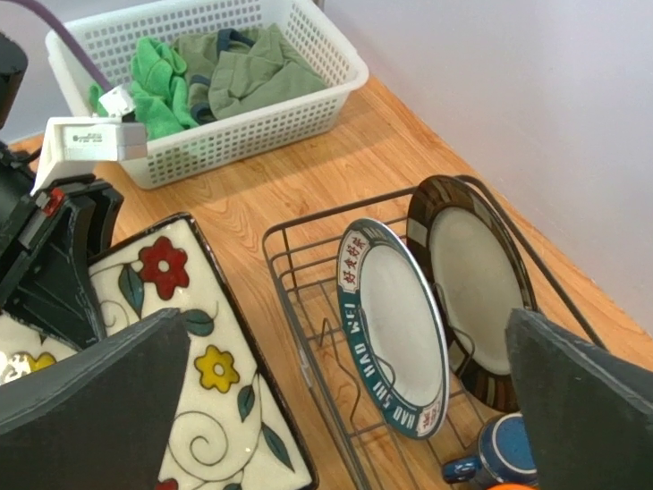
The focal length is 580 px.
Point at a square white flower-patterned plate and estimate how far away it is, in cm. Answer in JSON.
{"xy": [237, 470], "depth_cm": 39.8}
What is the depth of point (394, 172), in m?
0.781
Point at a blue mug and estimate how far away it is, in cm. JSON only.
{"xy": [499, 464], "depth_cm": 46.2}
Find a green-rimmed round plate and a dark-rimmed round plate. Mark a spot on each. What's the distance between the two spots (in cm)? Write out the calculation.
Green-rimmed round plate: pixel (388, 309), depth: about 53.8 cm
Dark-rimmed round plate: pixel (460, 242), depth: about 53.7 cm
Gap across the image: about 9.1 cm
Depth gap = 53.8 - 53.7 = 0.1 cm
Straight-line distance = sqrt(gap across the image^2 + depth gap^2) = sqrt(9.1^2 + 0.1^2) = 9.1 cm
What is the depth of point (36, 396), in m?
0.088
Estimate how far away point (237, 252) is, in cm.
68.1
